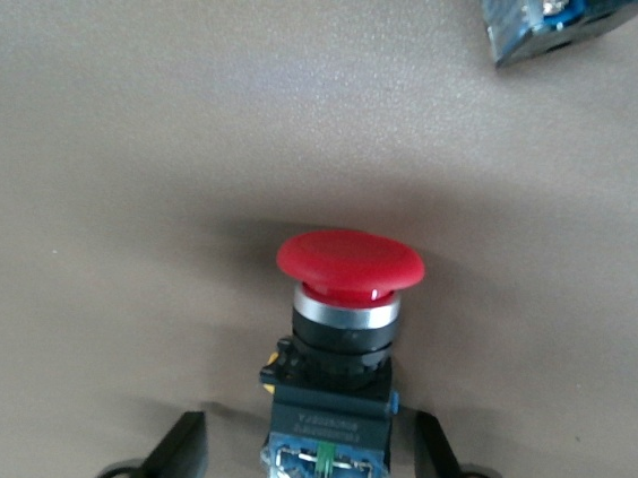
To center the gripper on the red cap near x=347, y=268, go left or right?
Right

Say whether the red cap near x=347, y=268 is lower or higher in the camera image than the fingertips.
Higher

